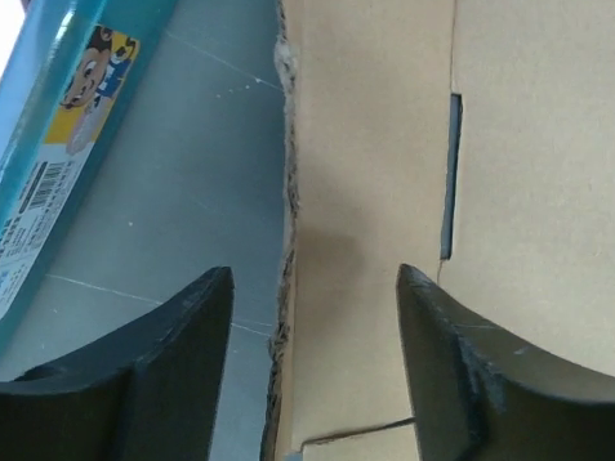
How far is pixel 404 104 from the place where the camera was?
0.171 meters

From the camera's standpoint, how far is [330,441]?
17.1 cm

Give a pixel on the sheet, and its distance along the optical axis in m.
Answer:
[335, 228], 0.171 m

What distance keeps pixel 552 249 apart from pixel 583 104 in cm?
5.0

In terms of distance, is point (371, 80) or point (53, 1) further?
point (371, 80)

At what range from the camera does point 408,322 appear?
0.439 feet

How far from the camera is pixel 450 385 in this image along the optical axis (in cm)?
9.3

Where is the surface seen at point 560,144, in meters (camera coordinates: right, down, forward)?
(0.086, -0.029, 0.170)

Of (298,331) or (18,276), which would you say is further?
(18,276)

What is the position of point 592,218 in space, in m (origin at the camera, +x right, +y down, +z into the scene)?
(0.098, -0.004, 0.171)

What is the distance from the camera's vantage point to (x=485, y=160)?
17.6 cm

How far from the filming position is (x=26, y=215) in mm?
167

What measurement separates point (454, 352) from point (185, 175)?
14.4 centimetres

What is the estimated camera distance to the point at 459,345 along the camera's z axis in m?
0.089

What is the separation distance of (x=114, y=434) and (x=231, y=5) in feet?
0.544

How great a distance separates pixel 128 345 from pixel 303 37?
0.370 ft

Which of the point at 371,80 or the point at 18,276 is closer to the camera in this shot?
the point at 371,80

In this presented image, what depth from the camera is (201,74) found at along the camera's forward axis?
0.196 m
